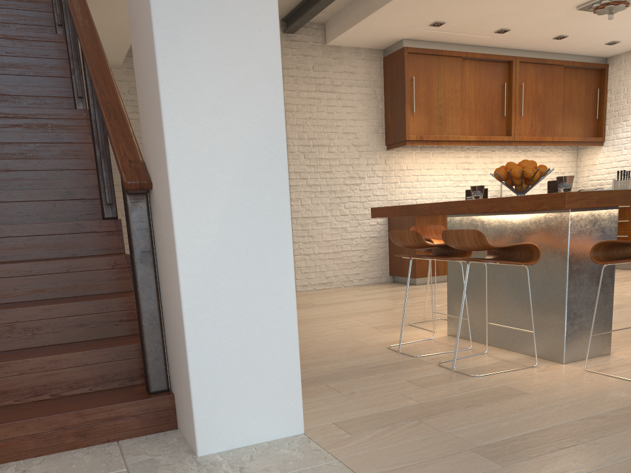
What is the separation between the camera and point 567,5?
621 centimetres

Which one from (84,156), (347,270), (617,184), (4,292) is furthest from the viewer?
(617,184)

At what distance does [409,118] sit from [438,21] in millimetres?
1057

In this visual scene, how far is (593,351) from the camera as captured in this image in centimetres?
317

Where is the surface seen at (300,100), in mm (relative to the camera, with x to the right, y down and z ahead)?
(-177, -1533, 6912)

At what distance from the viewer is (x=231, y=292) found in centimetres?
211

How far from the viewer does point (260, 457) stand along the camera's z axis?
201 centimetres

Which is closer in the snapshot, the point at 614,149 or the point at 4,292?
the point at 4,292

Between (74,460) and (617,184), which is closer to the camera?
(74,460)

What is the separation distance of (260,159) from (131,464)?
1.23 metres

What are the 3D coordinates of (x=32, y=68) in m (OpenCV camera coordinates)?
(-2.06, -1.20, 4.43)

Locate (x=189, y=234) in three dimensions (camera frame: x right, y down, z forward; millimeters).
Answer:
(-446, -4, 2044)

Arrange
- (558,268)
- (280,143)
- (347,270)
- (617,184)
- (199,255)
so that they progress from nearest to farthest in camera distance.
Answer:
(199,255) < (280,143) < (558,268) < (347,270) < (617,184)

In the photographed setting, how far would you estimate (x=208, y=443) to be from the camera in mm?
2064

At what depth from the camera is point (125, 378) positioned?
2510 mm

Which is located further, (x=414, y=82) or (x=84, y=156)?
(x=414, y=82)

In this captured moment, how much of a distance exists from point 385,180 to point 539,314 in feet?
14.3

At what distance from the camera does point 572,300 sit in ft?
10.1

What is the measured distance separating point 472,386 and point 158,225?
168cm

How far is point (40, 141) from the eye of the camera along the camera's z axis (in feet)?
12.3

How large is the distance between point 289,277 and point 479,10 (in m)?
4.97

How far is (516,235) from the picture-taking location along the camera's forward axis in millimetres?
3393

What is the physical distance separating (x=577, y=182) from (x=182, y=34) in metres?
8.06
